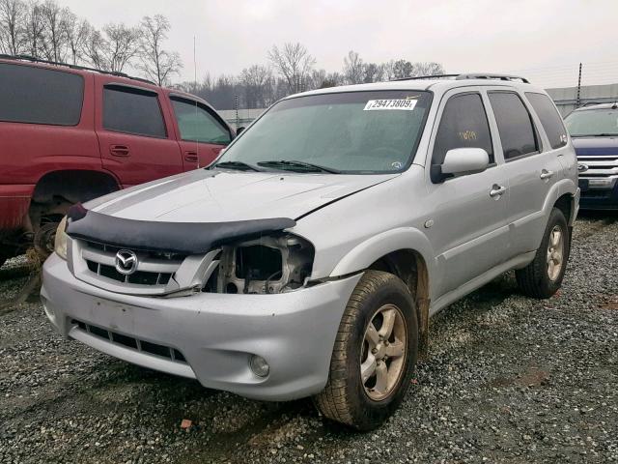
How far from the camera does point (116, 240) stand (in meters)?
2.38

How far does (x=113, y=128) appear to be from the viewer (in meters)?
5.06

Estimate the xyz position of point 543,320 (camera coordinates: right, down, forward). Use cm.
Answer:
(187, 71, 420)

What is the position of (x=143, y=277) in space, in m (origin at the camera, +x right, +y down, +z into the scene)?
(-0.75, 0.21, 2.38)

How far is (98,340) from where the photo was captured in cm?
257

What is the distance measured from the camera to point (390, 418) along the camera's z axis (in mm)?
2766

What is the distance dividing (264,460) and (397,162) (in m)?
1.76

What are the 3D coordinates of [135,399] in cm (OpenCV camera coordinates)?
(-98, 95, 296)

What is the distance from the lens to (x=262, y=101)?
5175 cm

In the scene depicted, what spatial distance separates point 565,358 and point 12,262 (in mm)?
5911

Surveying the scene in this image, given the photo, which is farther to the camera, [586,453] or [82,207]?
[82,207]

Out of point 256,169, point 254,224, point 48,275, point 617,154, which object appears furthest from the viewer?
point 617,154

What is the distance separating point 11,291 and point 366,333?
399cm

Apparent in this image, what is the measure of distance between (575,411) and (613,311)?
6.20 ft

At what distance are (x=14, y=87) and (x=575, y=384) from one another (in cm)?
473

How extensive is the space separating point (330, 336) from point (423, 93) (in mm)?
1931

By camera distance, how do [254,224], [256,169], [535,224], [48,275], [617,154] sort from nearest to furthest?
[254,224], [48,275], [256,169], [535,224], [617,154]

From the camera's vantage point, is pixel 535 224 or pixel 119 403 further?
pixel 535 224

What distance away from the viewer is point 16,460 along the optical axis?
243cm

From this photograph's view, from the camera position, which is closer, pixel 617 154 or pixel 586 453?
pixel 586 453

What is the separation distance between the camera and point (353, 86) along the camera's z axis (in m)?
3.92

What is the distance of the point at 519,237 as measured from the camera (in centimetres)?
401

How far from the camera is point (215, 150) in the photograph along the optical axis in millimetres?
6113
